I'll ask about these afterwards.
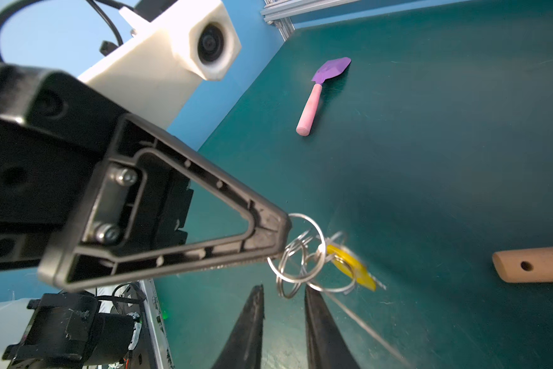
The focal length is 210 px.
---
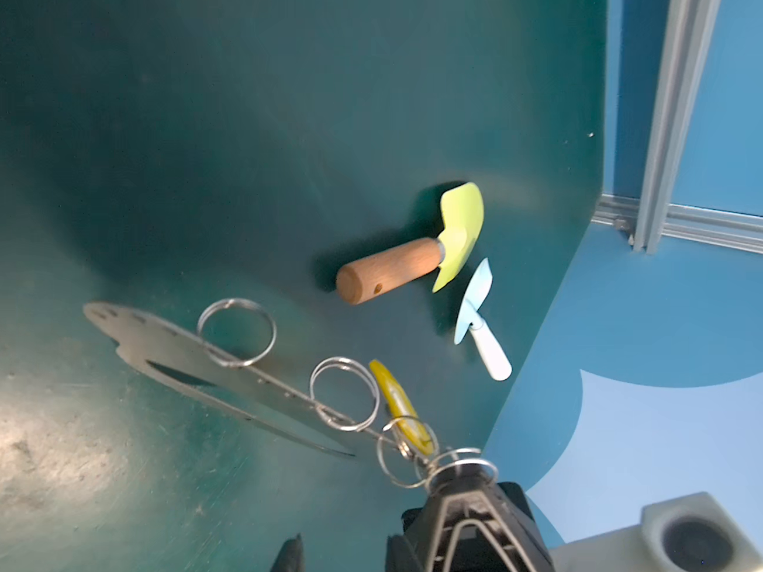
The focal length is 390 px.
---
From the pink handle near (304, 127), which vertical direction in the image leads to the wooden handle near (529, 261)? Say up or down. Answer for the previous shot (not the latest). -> down
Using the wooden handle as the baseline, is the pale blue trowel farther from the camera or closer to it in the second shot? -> farther
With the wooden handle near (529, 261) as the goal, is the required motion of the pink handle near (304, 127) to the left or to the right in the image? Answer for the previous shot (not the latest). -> right
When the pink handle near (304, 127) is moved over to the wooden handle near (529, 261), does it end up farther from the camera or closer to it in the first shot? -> closer
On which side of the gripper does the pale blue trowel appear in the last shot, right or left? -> right
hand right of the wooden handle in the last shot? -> no
